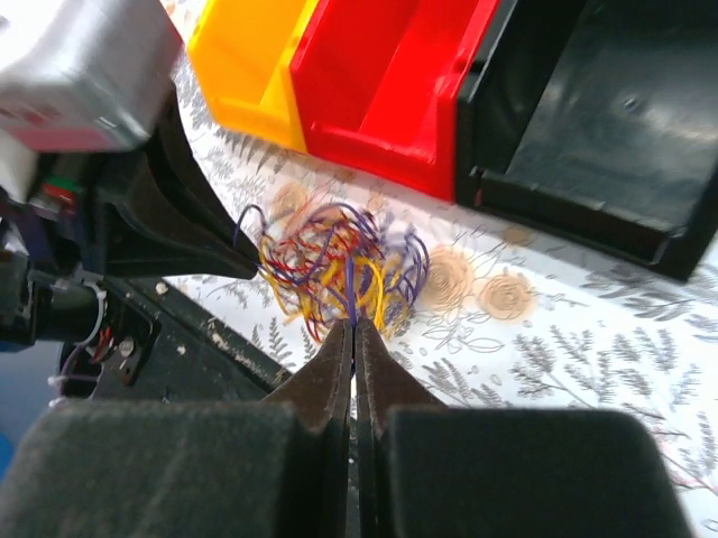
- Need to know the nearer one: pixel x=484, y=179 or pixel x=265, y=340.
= pixel x=484, y=179
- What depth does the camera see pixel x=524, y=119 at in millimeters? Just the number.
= 263
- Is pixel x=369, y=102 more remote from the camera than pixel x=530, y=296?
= yes
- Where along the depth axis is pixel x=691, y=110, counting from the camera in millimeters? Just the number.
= 228
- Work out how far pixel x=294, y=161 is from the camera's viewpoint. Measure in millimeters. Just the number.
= 369
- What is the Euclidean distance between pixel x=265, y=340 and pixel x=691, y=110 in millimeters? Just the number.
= 307
